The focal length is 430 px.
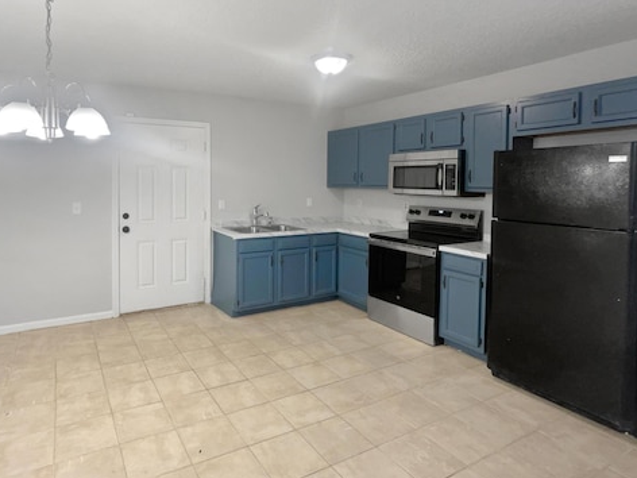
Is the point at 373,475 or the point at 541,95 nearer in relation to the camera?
the point at 373,475

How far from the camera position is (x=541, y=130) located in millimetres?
3311

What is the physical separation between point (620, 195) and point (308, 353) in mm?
2367

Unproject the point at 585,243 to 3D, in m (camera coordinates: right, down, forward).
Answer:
(1.55, 0.02, 2.64)

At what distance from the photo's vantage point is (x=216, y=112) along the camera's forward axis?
4.67 meters

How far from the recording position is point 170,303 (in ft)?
15.2

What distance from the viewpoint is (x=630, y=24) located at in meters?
2.78

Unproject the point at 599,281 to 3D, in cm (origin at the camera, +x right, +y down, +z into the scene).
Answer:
(160, 24, 260)

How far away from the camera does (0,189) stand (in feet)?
11.8

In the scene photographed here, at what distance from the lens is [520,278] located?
2981mm

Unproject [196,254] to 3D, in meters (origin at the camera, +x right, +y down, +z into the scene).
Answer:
(-1.39, 0.17, 4.73)

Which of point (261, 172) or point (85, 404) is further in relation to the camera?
point (261, 172)

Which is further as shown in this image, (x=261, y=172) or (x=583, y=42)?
(x=261, y=172)

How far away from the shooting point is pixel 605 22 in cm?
272

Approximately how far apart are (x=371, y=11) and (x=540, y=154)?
139 cm

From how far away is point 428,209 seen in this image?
448 centimetres

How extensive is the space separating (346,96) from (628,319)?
3380 millimetres

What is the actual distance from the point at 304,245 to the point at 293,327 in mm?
969

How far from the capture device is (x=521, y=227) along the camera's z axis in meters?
2.95

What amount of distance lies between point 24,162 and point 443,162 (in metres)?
3.81

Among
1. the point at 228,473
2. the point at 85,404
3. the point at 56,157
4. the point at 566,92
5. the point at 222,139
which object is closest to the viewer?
the point at 228,473

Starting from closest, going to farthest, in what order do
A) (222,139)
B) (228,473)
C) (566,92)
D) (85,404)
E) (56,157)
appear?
(228,473) → (85,404) → (566,92) → (56,157) → (222,139)

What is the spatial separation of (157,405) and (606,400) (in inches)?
104
